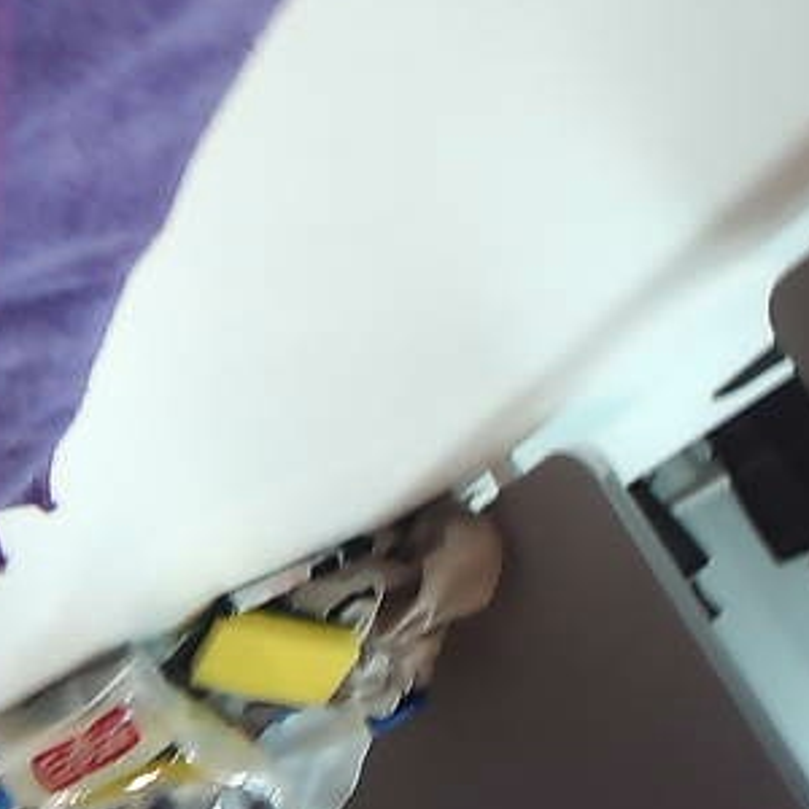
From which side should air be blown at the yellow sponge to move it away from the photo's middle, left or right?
right
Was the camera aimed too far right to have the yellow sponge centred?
yes
